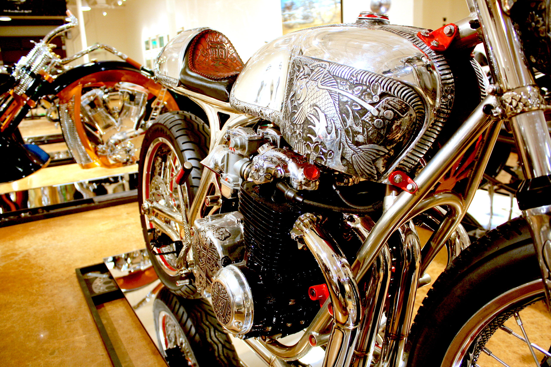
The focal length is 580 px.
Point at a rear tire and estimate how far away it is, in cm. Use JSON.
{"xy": [164, 190], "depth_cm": 222.1}
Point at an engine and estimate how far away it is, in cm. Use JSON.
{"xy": [257, 240], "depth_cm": 144.0}
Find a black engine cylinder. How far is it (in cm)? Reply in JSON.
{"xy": [276, 266], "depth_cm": 143.8}
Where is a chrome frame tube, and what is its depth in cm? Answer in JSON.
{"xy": [423, 186], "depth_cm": 114.0}
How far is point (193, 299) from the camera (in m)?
2.175
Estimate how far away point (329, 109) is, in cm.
120.4
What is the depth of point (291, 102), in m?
1.298
